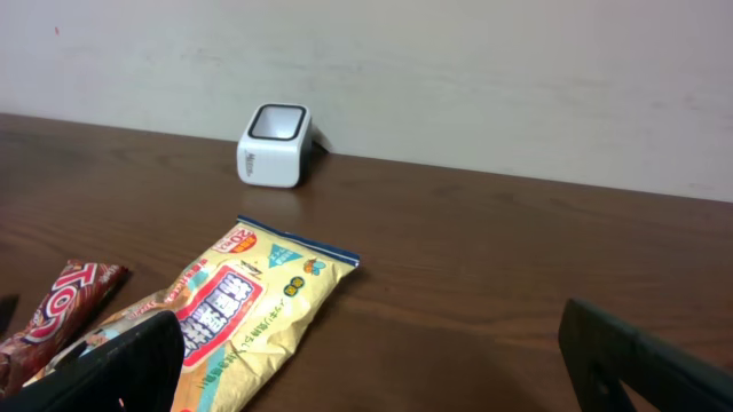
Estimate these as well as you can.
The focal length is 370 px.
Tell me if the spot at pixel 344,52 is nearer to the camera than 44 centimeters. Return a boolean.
False
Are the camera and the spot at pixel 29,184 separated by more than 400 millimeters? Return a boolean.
True
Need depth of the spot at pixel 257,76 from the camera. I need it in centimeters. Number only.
59.9
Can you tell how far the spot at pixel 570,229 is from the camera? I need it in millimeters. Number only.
463
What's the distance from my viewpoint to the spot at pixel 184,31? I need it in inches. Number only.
23.2
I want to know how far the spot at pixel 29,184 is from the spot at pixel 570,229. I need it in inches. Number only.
28.2
